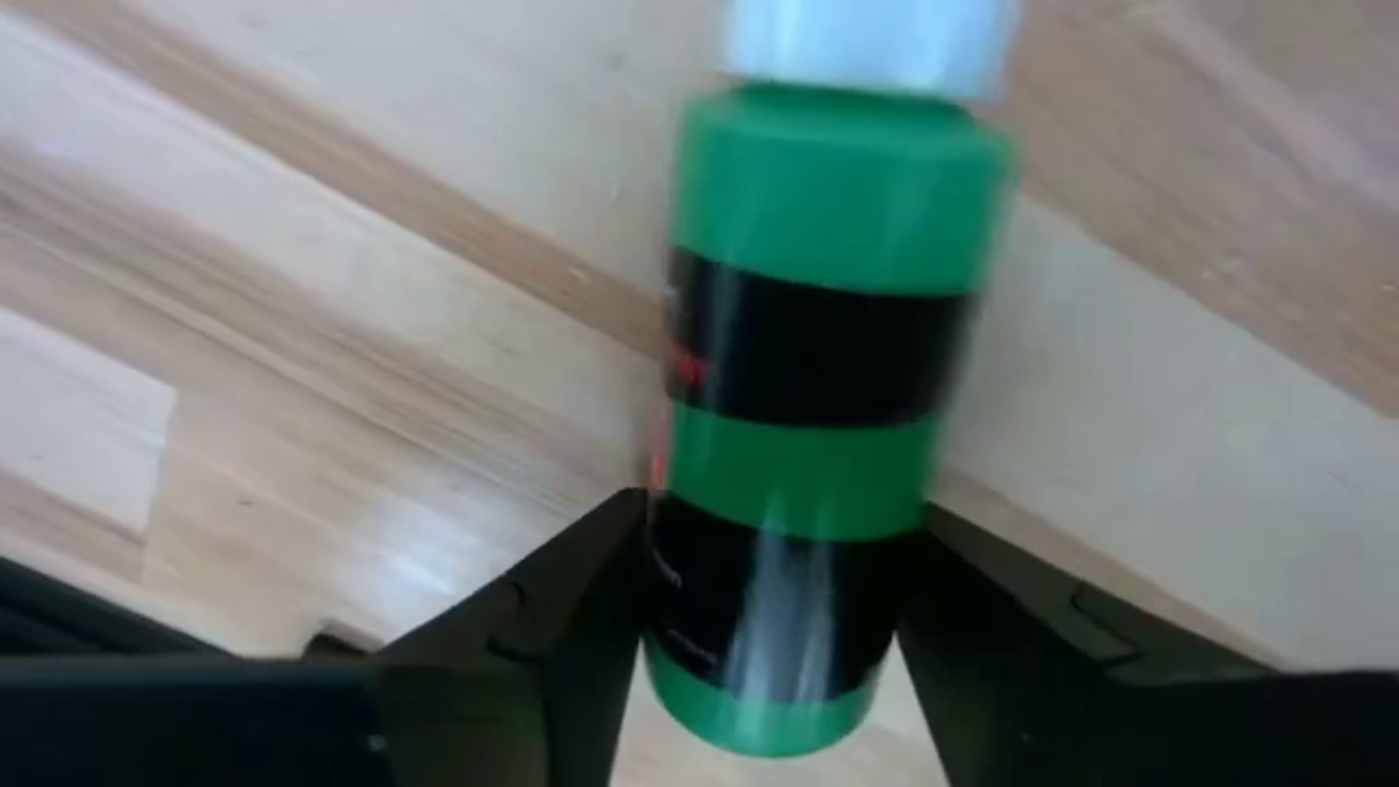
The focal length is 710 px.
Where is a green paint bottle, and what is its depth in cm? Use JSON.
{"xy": [842, 171], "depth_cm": 6.4}
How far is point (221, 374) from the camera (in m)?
0.113
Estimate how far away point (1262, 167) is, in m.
0.087
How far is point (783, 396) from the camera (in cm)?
7.1
